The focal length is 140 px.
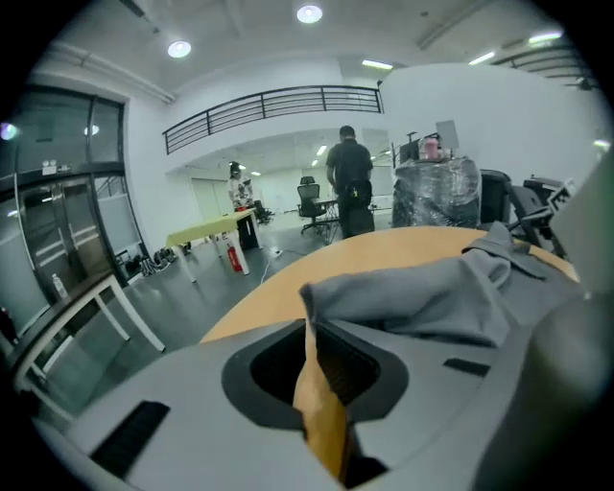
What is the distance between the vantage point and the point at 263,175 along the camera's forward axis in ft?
20.989

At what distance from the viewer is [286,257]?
2.125 metres

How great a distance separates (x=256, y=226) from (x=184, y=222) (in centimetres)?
325.4

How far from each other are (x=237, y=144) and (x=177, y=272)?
10.452ft

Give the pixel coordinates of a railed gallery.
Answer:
(272, 101)

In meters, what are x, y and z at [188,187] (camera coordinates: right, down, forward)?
(-4.179, -2.072, 3.919)

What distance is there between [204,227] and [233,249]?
47.2cm

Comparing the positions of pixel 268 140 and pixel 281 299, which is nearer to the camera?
pixel 281 299

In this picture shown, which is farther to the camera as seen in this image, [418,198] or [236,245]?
[236,245]

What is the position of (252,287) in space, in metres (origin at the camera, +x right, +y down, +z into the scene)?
(-0.634, 0.442, 1.516)

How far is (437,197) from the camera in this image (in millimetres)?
753

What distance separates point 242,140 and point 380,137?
3.763m

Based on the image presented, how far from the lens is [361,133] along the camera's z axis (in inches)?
115.05

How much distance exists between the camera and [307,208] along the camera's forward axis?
3.079m

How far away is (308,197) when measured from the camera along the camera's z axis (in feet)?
10.255

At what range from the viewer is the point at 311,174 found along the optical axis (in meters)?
6.652

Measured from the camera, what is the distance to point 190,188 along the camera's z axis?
13.181ft

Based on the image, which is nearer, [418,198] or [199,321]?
[418,198]
